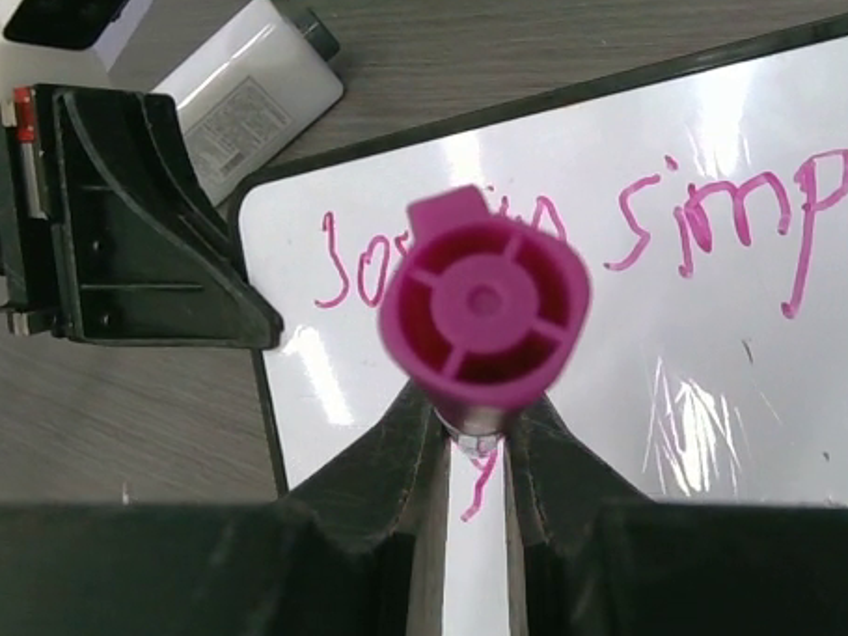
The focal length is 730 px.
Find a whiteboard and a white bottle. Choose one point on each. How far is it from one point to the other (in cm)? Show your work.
Whiteboard: at (837, 323), depth ≈ 19.4 cm
White bottle: at (258, 81), depth ≈ 46.7 cm
Difference in the image plane ≈ 28.3 cm
Depth difference = 46.7 - 19.4 = 27.3 cm
Distance = √(difference in the image plane² + depth difference²) = √(28.3² + 27.3²) = 39.3 cm
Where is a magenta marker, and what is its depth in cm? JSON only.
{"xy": [491, 295], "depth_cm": 5.2}
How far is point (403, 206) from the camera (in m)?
0.249
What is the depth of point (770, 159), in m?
0.196
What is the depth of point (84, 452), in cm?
46.6
